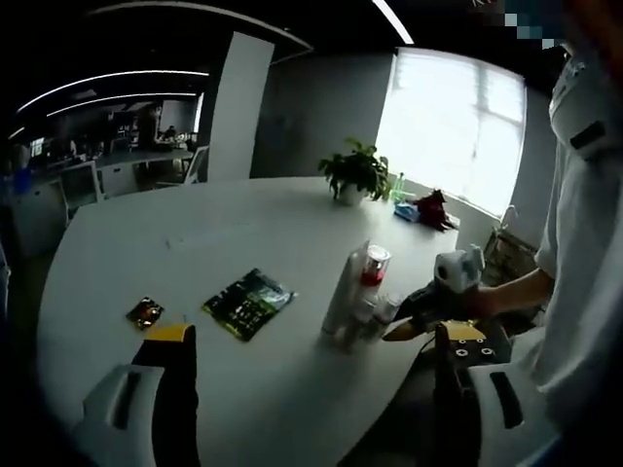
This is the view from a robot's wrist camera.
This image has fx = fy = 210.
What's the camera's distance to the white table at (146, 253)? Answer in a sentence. By my estimate, the white table at (146, 253) is 39.7 centimeters from the camera.
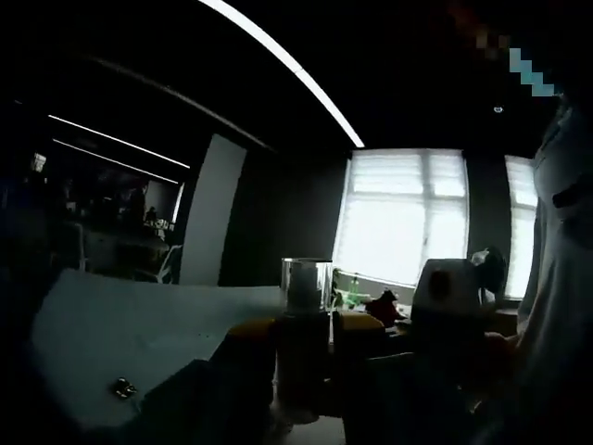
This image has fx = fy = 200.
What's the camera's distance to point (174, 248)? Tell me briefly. By my estimate, point (174, 248) is 158.0 centimeters from the camera.
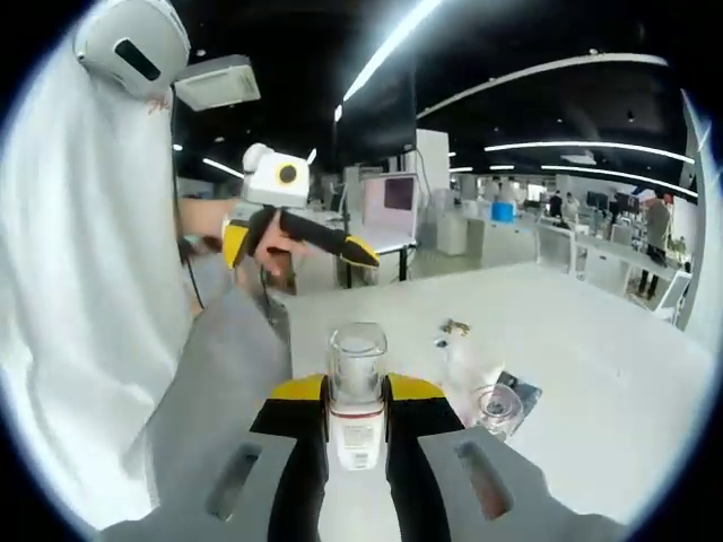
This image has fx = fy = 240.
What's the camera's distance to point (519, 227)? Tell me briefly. By my estimate, point (519, 227) is 232.5 centimeters from the camera.
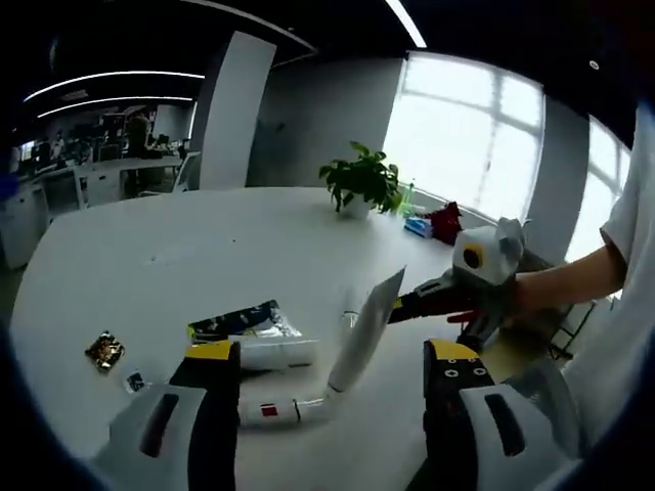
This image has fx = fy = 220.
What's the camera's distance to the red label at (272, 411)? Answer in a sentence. By my estimate, the red label at (272, 411) is 16.7 centimeters from the camera.
